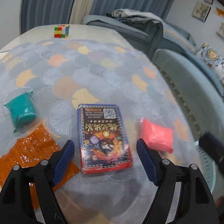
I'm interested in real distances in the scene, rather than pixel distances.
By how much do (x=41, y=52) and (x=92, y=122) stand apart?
10.43 inches

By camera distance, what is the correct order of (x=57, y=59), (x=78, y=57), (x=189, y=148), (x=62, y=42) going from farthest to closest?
(x=62, y=42) → (x=78, y=57) → (x=57, y=59) → (x=189, y=148)

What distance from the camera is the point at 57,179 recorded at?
0.199 ft

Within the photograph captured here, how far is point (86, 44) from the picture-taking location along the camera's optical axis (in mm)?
296

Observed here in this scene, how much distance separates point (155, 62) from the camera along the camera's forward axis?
0.935 metres

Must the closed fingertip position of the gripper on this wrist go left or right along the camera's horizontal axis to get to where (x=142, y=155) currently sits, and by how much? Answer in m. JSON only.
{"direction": "right", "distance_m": 0.039}

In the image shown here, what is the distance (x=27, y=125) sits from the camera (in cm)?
11.3

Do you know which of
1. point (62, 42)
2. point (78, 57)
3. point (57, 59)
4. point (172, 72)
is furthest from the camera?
point (172, 72)

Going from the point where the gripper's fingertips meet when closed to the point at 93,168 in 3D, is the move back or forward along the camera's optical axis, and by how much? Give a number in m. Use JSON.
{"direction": "back", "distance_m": 0.032}

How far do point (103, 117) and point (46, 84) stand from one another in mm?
128

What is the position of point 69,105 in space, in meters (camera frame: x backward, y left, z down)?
(-0.154, 0.066, -0.010)

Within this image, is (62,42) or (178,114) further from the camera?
(62,42)

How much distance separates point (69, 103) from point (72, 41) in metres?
0.272

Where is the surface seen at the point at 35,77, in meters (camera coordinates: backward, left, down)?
(-0.165, 0.153, -0.070)

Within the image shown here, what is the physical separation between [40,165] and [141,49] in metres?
1.285

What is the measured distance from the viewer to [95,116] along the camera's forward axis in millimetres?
134

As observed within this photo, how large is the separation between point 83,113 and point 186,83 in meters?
0.828

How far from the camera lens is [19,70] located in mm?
162

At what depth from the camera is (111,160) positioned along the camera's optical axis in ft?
0.355

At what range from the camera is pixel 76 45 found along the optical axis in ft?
0.903

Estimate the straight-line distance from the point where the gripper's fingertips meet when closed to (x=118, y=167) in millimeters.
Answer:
37

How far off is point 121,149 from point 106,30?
795 mm

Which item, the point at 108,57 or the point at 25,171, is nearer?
the point at 25,171

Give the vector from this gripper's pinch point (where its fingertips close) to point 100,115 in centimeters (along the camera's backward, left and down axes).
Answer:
(-0.8, 0.7, -3.2)

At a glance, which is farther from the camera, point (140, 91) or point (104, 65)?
point (104, 65)

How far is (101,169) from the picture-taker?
0.327ft

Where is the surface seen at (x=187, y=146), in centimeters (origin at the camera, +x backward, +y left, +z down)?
(-17.6, -16.1, 7.1)
